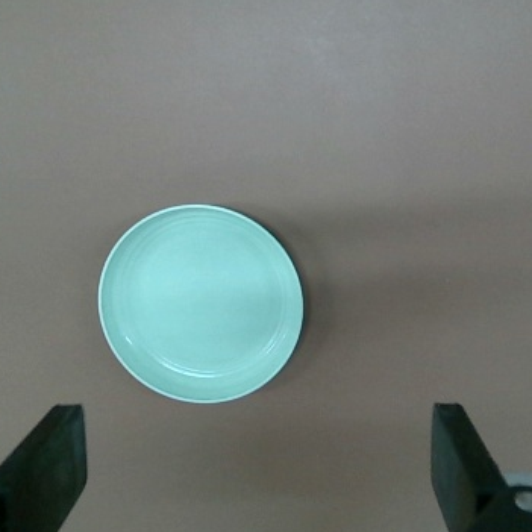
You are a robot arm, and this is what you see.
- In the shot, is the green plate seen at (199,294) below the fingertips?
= no
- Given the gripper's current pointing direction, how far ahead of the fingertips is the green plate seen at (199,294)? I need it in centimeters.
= 41.2
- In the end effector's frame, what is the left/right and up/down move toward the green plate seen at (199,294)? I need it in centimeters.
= left 8.7, then down 7.3
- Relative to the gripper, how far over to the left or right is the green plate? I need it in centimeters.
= left 8.7
